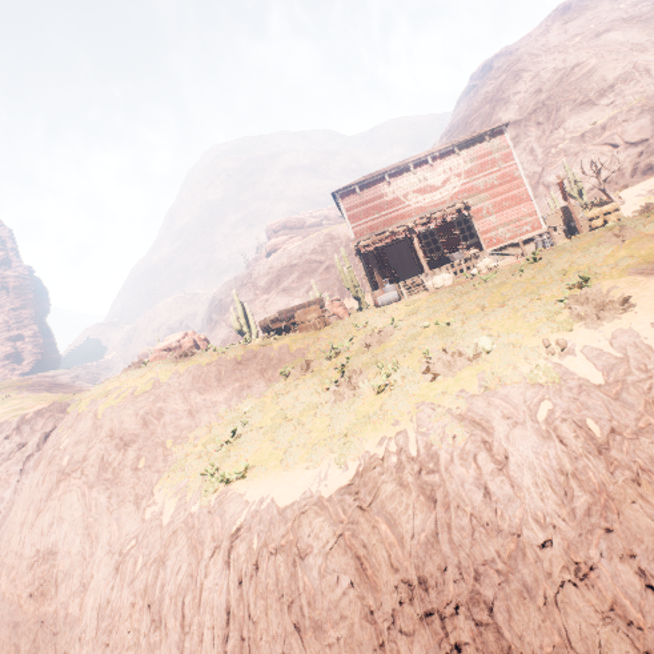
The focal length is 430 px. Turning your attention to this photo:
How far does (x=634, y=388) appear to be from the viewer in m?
7.30

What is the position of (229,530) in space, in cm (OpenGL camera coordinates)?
(-203, -429, -965)

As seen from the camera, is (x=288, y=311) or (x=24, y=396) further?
(x=24, y=396)

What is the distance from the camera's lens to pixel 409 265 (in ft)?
102

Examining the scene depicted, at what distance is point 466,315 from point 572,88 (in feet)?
150

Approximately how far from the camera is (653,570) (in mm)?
6080

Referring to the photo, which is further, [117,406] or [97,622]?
[117,406]

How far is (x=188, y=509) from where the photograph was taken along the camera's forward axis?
11518 millimetres

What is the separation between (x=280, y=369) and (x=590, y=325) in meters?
11.2

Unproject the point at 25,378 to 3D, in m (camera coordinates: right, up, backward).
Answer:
(-41.89, -6.91, -63.11)

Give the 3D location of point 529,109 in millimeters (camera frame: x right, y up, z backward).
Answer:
(24111, 25814, -47196)

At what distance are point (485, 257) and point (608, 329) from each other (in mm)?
12129

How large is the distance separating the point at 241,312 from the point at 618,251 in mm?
23661

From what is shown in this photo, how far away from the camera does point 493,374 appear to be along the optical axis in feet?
29.4

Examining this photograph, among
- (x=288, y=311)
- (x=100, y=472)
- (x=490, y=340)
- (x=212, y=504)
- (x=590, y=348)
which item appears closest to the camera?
(x=590, y=348)

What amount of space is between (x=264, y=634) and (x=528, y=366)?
7107 mm

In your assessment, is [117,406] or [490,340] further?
[117,406]

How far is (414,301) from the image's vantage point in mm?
17413

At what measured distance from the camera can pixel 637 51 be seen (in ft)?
128

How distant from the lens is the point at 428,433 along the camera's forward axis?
28.7 ft

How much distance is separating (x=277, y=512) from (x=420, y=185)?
757 inches

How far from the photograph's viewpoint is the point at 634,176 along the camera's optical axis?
3035 centimetres

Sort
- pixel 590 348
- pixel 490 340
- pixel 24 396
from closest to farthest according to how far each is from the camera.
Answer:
1. pixel 590 348
2. pixel 490 340
3. pixel 24 396
